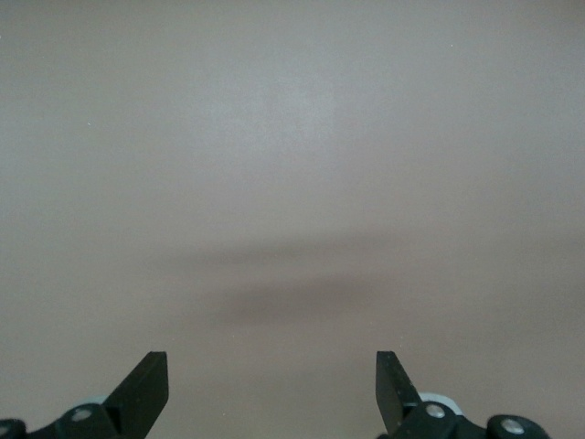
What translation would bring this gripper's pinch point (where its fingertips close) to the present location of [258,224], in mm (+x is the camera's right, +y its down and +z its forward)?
(-50, -61, 409)

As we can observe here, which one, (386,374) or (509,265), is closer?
(386,374)

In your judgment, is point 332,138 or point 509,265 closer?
point 332,138

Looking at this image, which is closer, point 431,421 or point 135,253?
point 431,421

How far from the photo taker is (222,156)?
55.6 centimetres

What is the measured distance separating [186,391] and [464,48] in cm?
72.7

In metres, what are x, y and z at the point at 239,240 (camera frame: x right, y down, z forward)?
(-0.090, 0.028, 0.577)

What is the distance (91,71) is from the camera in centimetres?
53.2

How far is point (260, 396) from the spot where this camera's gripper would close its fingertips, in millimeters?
519

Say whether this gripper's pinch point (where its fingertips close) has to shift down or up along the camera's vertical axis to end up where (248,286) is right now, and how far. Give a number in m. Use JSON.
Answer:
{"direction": "down", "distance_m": 0.043}

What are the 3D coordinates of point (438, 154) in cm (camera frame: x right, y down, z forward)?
(22.8, -11.1, 56.4)

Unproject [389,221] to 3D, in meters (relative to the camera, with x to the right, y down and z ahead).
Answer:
(0.154, -0.003, 0.578)

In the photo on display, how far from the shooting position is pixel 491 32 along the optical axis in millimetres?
538

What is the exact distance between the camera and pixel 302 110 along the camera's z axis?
1.799 feet

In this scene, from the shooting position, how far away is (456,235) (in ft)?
1.919

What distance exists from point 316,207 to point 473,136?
274 mm

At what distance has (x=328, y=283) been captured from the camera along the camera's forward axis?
0.592 m

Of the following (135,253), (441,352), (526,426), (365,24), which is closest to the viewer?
(526,426)

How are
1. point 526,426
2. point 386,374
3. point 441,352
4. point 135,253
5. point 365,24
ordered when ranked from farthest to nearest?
point 441,352 → point 135,253 → point 365,24 → point 386,374 → point 526,426

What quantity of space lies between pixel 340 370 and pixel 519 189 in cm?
42.7

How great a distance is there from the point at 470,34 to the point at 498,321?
473mm

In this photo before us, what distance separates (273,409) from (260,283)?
9.22 inches

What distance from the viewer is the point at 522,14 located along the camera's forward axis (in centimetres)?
53.5

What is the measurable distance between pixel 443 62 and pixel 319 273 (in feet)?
1.262

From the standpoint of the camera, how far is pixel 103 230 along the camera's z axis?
0.569 metres

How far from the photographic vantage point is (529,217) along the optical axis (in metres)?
0.584

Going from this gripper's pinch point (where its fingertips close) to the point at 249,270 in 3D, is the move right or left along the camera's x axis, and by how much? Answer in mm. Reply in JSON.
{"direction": "left", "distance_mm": 66}
